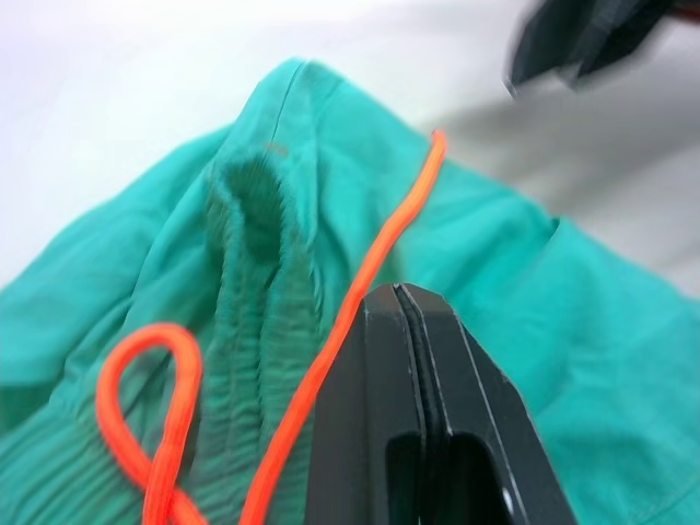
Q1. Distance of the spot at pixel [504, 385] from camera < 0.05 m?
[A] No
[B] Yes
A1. [A] No

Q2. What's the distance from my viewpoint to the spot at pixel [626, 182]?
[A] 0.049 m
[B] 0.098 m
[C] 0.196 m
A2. [C] 0.196 m

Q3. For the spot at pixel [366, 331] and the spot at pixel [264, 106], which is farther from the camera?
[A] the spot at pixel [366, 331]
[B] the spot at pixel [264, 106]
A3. [B] the spot at pixel [264, 106]

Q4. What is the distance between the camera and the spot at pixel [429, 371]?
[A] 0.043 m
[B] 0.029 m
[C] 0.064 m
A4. [C] 0.064 m

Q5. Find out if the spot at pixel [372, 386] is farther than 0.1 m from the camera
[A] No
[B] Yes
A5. [A] No

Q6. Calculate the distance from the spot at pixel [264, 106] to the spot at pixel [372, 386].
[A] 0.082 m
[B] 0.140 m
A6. [B] 0.140 m

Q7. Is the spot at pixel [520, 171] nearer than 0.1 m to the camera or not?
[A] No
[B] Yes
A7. [A] No

